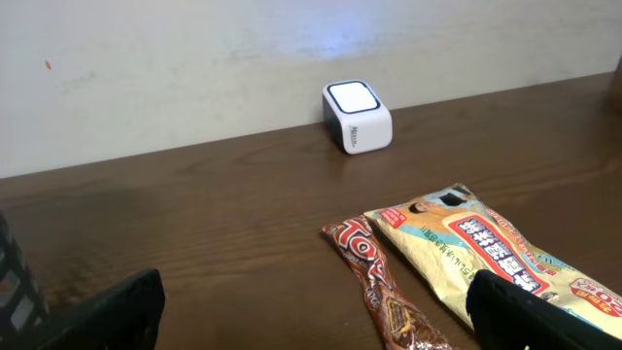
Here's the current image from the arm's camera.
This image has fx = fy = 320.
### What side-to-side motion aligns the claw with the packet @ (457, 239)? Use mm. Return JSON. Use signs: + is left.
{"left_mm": -129}

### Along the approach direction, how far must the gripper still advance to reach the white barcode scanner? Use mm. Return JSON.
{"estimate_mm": 415}

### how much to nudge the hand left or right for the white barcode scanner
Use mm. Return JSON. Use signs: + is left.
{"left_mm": -68}

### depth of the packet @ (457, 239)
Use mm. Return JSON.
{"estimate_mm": 282}

